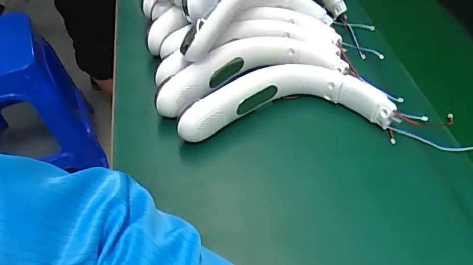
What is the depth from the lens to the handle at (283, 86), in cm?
46.0
